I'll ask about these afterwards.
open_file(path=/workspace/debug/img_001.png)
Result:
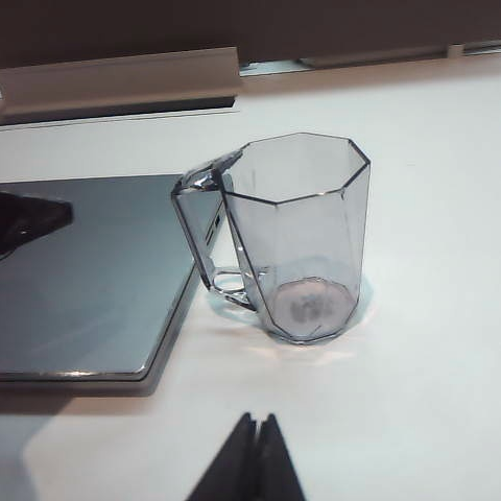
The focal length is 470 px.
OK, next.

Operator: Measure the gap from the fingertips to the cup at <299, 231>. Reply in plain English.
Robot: The gap is 14.1 centimeters.
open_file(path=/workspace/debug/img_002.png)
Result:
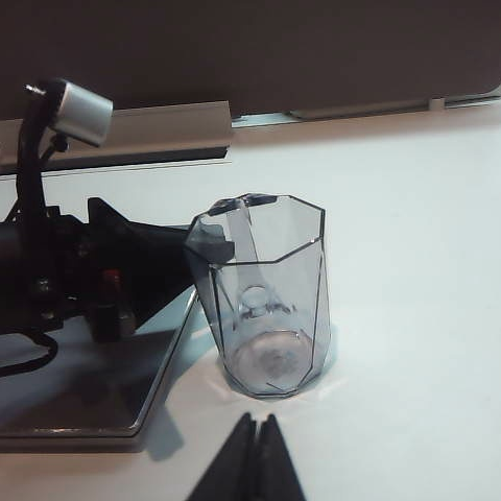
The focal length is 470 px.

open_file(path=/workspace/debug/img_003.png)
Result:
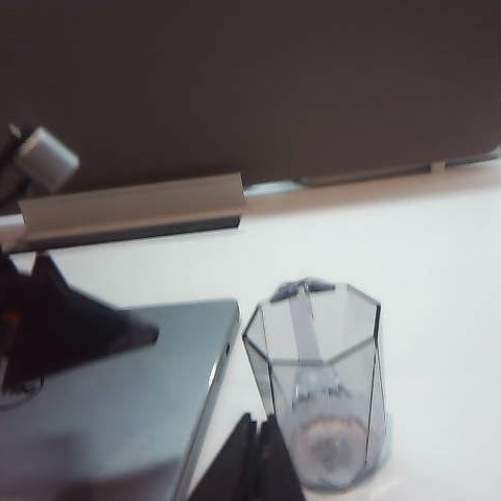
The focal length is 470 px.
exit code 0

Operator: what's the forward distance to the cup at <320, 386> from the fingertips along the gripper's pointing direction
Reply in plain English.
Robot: I'd say 12.4 centimeters.
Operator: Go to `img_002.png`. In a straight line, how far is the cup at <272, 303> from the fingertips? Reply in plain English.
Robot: 14.8 centimeters away.
